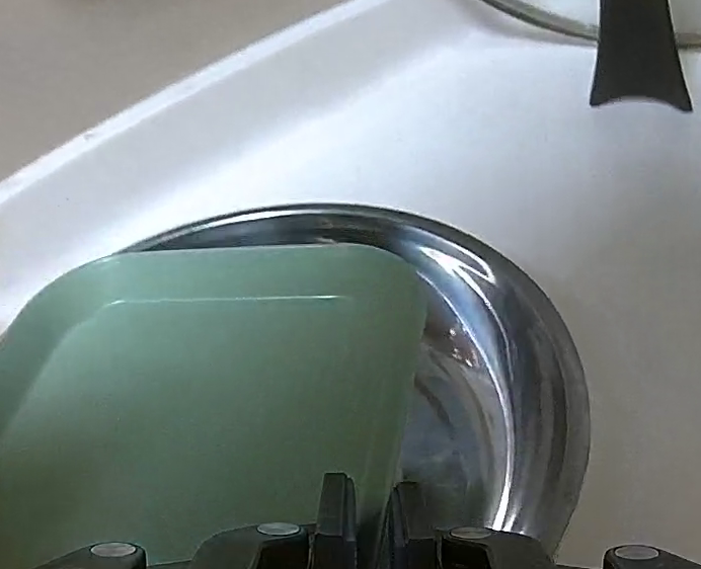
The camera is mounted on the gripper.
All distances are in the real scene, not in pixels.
1. Tell me the distance between the point at (76, 138) and the point at (697, 107). No need to be exact.
~35 centimeters
2. Say the depth of the point at (508, 304). No need to be exact.
~23 centimeters
3. Work out how far the point at (76, 138) is from the camera's viewpoint. No need to be exact.
~40 centimeters
4. Length of the straight line joining the point at (457, 99) and the point at (538, 85)? No need to be exact.
~5 centimeters
